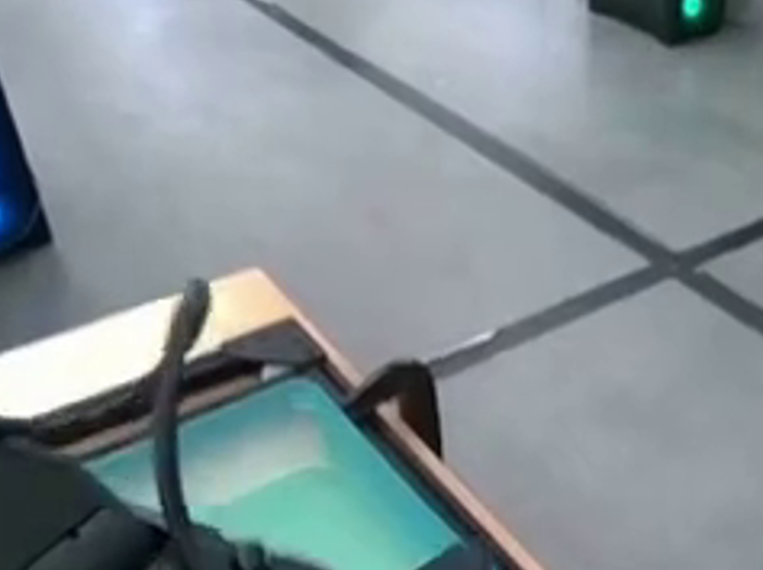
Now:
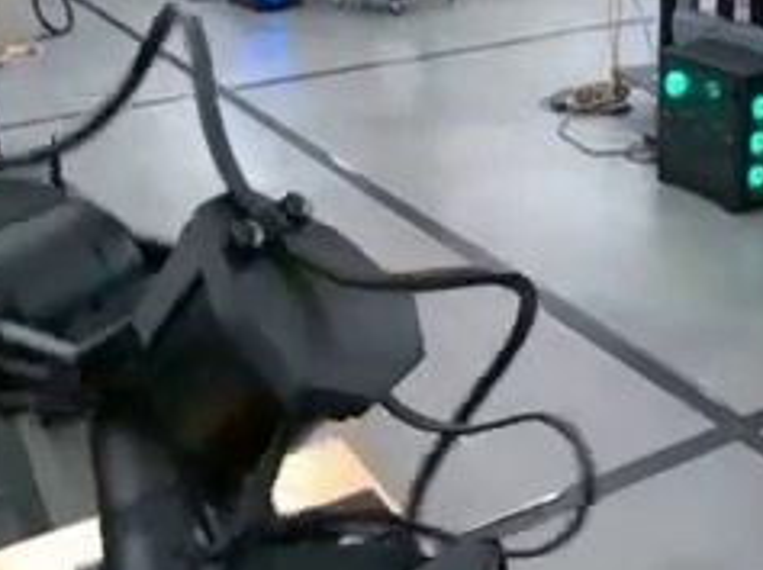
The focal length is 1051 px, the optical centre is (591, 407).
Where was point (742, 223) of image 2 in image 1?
[676, 56]
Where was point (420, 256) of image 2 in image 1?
[342, 91]
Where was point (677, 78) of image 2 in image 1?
out of view
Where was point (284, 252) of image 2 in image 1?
moved
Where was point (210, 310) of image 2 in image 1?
moved
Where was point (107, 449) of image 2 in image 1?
moved
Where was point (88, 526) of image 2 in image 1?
out of view
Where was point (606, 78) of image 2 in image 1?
out of view
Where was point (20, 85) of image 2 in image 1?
out of view
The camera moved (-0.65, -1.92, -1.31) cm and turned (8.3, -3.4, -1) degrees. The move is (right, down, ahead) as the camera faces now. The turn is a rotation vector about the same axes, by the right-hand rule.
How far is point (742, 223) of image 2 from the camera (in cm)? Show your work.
Same point in image 1: (676, 56)
Lens distortion: small
Without the rotation = (676, 56) rotated by (-8.3, 3.4, 1) degrees = (740, 219)
Shift in y = 219 - 223 = -4 px, too small to triangulate
Depth ≈ 356.7 cm
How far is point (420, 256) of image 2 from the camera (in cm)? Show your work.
Same point in image 1: (342, 91)
Lens distortion: small
Without the rotation = (342, 91) rotated by (-8.3, 3.4, 1) degrees = (418, 250)
Shift in y = 250 - 256 = -6 px, too small to triangulate
Depth ≈ 333.1 cm
